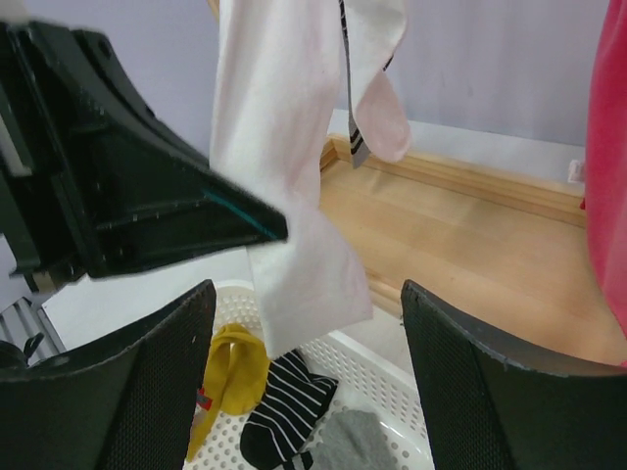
### Let me know the depth of the spot at pixel 436,92. [cm] Roughly is fine. Digits only.
69

### The spot at pixel 437,324 nearer to the lens than the spot at pixel 521,416? (yes/no)
no

### Estimate how far the spot at pixel 521,416 lies from the spot at pixel 194,305 in the physical scene. [cm] Roughly is fine. Digits only.
9

